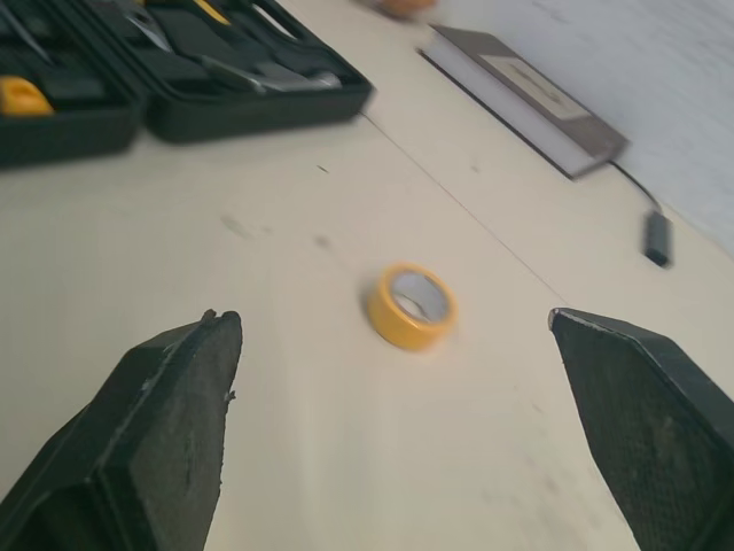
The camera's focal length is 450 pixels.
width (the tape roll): 1.7 inches.
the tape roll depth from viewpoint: 9.5 inches.
